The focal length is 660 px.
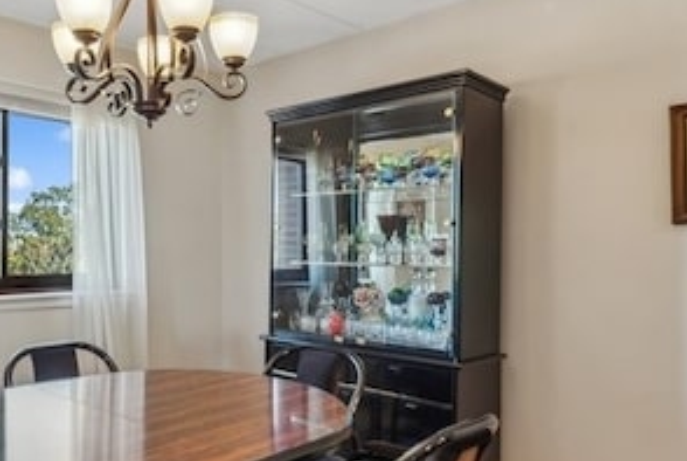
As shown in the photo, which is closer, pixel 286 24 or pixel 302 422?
pixel 302 422

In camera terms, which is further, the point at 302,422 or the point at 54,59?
the point at 54,59

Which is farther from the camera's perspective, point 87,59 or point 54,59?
point 54,59

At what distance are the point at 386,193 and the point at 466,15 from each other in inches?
38.8

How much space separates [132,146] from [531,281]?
2270mm

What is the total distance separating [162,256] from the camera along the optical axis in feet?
13.4

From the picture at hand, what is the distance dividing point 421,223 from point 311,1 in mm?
1257

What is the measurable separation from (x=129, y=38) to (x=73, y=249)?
1317 mm

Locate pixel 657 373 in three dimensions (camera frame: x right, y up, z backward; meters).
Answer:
(1.23, -0.58, -3.05)

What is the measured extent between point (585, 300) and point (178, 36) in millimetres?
2212

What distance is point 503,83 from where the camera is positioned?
3441mm

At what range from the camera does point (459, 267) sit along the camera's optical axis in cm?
314

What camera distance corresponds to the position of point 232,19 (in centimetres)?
204

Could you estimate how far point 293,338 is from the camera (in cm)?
374

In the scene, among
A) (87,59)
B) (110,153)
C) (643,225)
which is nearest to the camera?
(87,59)

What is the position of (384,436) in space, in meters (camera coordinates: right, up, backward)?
(0.17, -1.03, -3.43)

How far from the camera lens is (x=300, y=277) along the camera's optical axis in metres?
3.91

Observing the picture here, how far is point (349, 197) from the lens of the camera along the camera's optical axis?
3762 millimetres

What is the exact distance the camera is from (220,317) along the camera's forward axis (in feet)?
14.8

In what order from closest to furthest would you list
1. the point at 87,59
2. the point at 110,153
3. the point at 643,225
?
the point at 87,59 < the point at 643,225 < the point at 110,153

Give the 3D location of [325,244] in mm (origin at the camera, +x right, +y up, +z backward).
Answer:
(-131, -78, -3859)

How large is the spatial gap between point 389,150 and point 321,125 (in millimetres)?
430

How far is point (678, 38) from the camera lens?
301 centimetres
